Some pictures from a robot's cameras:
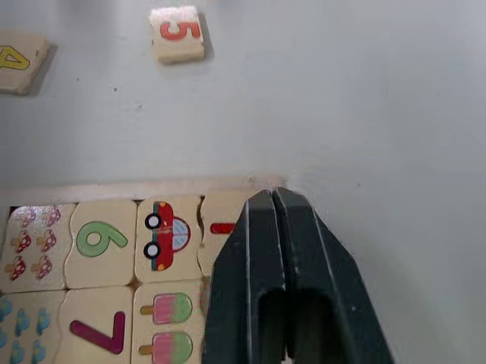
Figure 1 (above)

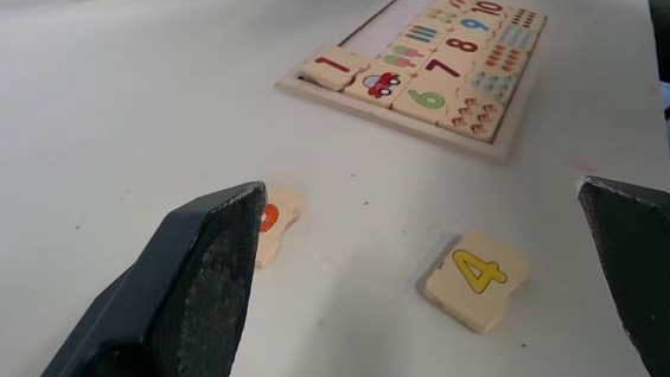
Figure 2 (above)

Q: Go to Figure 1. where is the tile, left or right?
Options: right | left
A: left
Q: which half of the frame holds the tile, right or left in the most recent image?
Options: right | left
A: right
